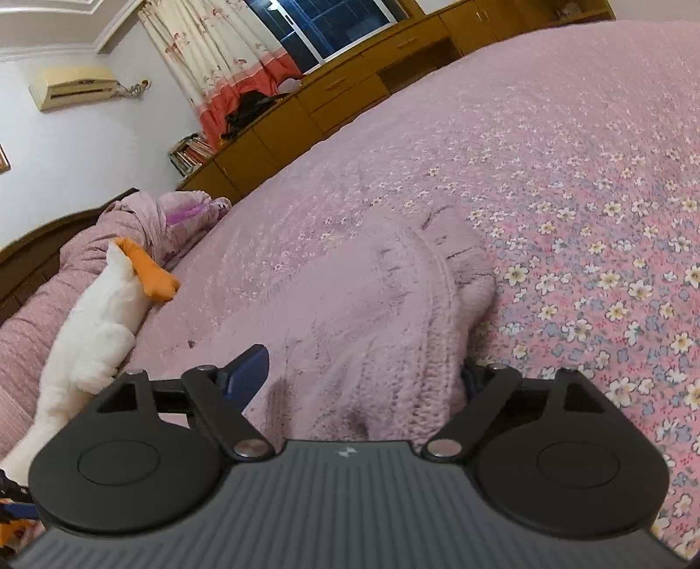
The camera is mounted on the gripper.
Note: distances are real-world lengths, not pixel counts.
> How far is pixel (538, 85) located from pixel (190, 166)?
8.8 ft
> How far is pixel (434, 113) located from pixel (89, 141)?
7.5 ft
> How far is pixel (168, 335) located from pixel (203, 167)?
7.0 ft
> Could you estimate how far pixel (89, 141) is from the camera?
5.2 ft
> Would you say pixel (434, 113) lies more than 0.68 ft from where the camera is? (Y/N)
Y
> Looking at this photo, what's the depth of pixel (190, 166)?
7.9 ft
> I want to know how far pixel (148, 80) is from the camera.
7.0 ft
